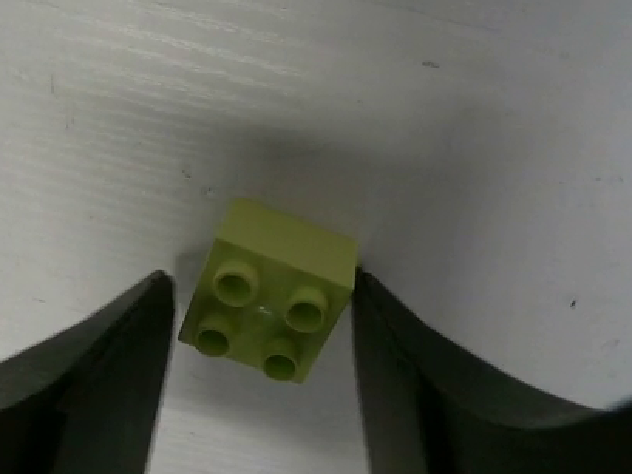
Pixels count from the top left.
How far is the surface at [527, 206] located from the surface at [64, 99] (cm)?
10.6 cm
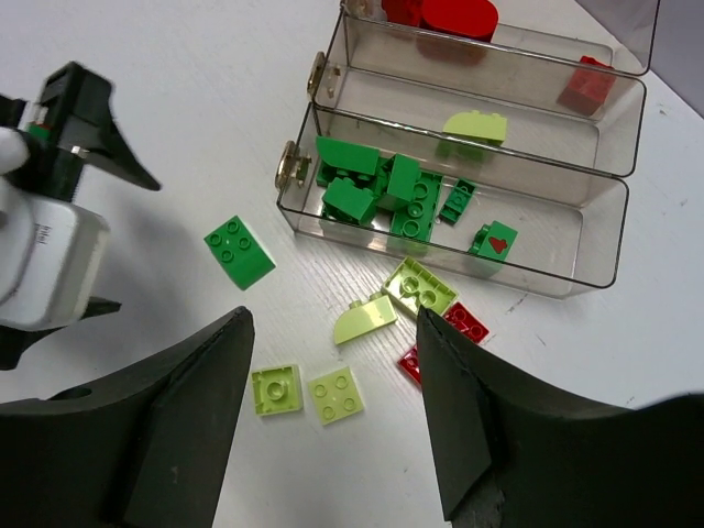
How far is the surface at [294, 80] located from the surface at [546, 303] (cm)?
28.2 cm
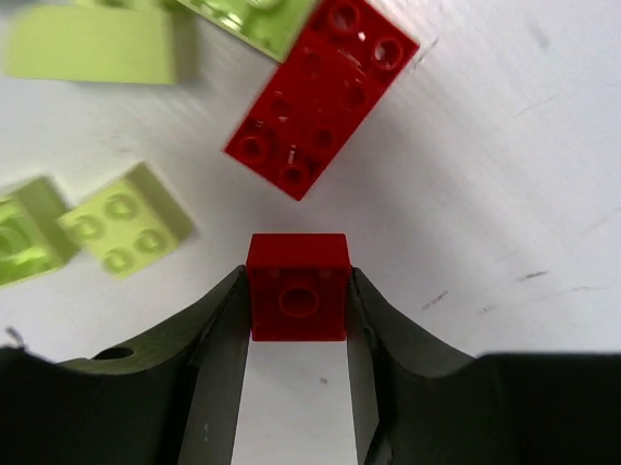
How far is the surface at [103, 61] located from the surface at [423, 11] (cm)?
9.9 cm
